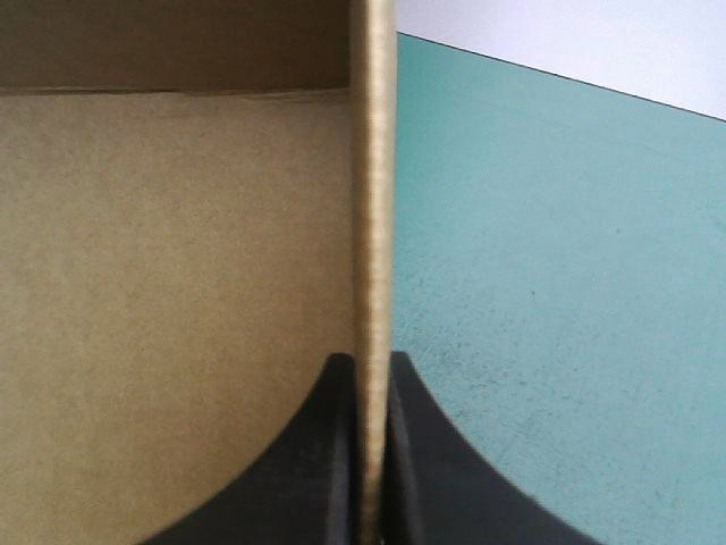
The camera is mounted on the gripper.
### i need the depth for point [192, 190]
196 millimeters

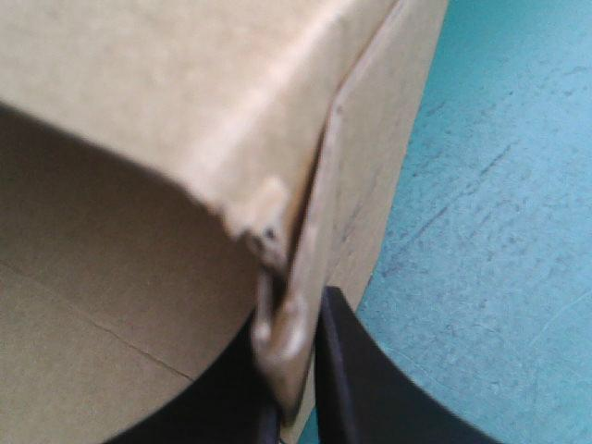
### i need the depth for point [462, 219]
250 millimeters

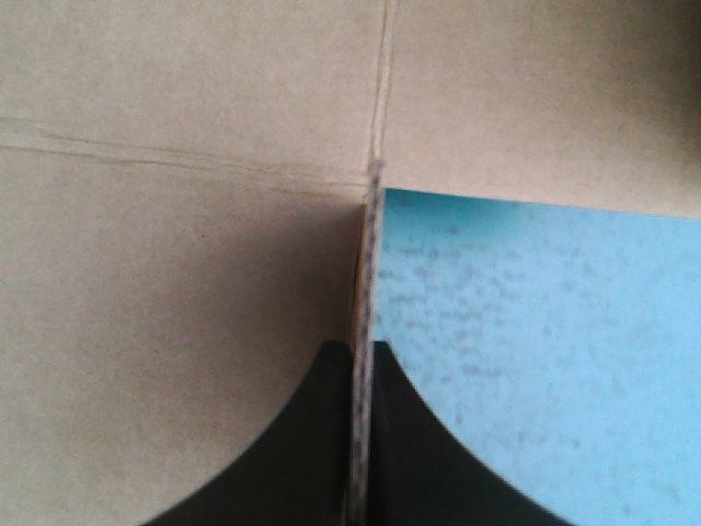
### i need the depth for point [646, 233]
217 millimeters

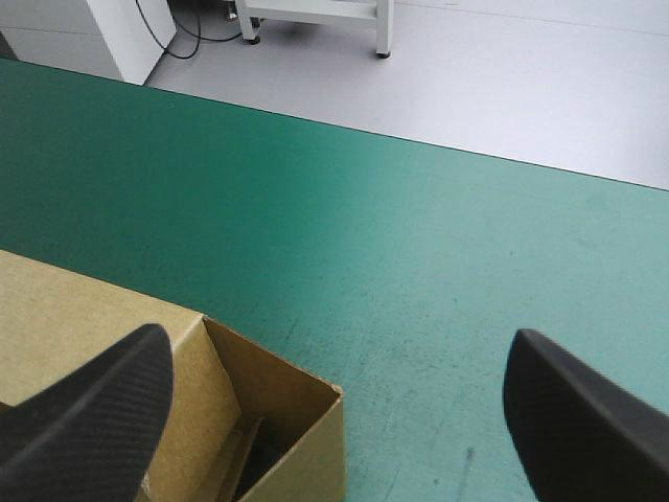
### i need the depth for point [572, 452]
93 millimeters

